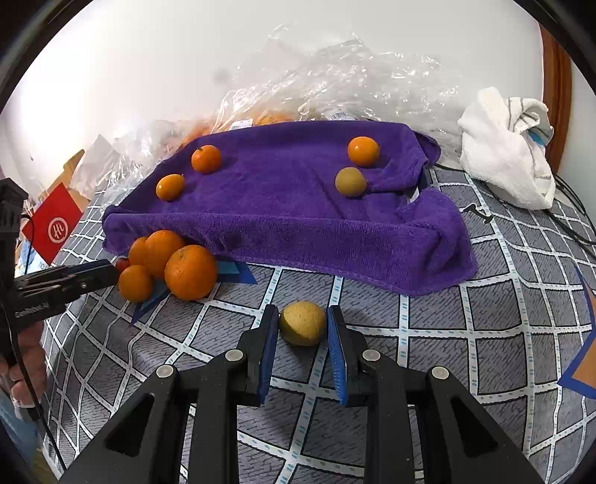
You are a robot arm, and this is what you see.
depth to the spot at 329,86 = 0.307 meters
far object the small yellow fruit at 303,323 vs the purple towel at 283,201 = the purple towel
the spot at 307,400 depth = 0.097 meters
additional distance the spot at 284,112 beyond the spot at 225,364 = 0.277 meters
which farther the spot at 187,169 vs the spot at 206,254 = the spot at 187,169
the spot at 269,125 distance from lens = 0.286 meters
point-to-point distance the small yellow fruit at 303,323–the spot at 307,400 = 0.041 meters
